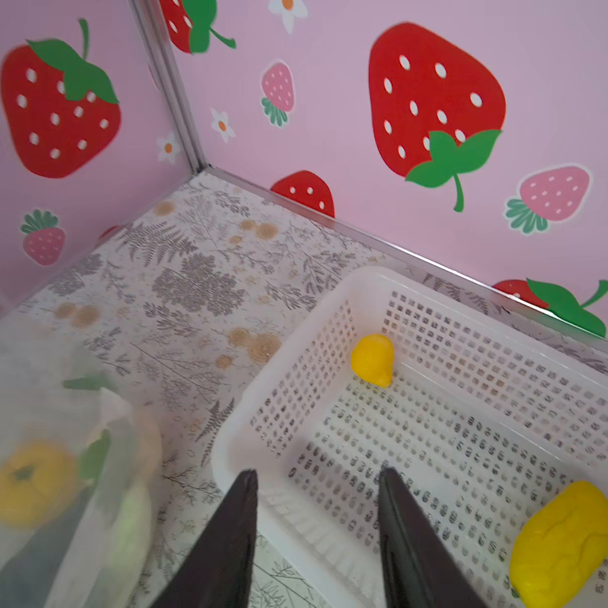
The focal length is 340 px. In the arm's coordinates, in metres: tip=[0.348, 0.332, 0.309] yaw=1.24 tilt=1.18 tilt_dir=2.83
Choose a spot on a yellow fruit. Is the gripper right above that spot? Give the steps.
Yellow fruit: at (371, 359)
Where the gripper would land: (325, 564)
Offset right in the picture ≈ 0.057 m
Offset up in the picture ≈ 0.180 m
Picture right, in the arm's axes = (cos(yaw), sin(yaw)) = (cos(1.24), sin(1.24)) = (0.325, 0.946)
Picture up, in the arm's axes = (-sin(yaw), cos(yaw)) = (-0.946, 0.325)
Move = offset right · picture right + offset up · picture up = 0.057 · (0.325, 0.946) + 0.180 · (-0.946, 0.325) = (-0.152, 0.112) m
New position = tip + move = (0.348, 0.332) + (-0.152, 0.112) = (0.196, 0.444) m
Distance to move = √((-0.152)² + 0.112²) = 0.189 m
Lined up (within 0.02 m)? 0.189 ≥ 0.02, so no
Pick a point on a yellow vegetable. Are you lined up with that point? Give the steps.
Yellow vegetable: at (564, 543)
Where the gripper would land: (325, 564)
Offset right in the picture ≈ 0.197 m
Offset up in the picture ≈ 0.014 m
Picture right, in the arm's axes = (cos(yaw), sin(yaw)) = (cos(1.24), sin(1.24)) = (0.325, 0.946)
Picture up, in the arm's axes = (-sin(yaw), cos(yaw)) = (-0.946, 0.325)
Move = offset right · picture right + offset up · picture up = 0.197 · (0.325, 0.946) + 0.014 · (-0.946, 0.325) = (0.051, 0.191) m
New position = tip + move = (0.348, 0.332) + (0.051, 0.191) = (0.399, 0.523) m
Distance to move = √(0.051² + 0.191²) = 0.198 m
Lined up (within 0.02 m)? 0.198 ≥ 0.02, so no
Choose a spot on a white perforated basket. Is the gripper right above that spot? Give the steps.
White perforated basket: at (493, 423)
Where the gripper would land: (325, 564)
Offset right in the picture ≈ 0.193 m
Offset up in the picture ≈ 0.127 m
Picture right, in the arm's axes = (cos(yaw), sin(yaw)) = (cos(1.24), sin(1.24)) = (0.325, 0.946)
Picture up, in the arm's axes = (-sin(yaw), cos(yaw)) = (-0.946, 0.325)
Move = offset right · picture right + offset up · picture up = 0.193 · (0.325, 0.946) + 0.127 · (-0.946, 0.325) = (-0.057, 0.224) m
New position = tip + move = (0.348, 0.332) + (-0.057, 0.224) = (0.291, 0.556) m
Distance to move = √((-0.057)² + 0.224²) = 0.231 m
Lined up (within 0.02 m)? 0.231 ≥ 0.02, so no
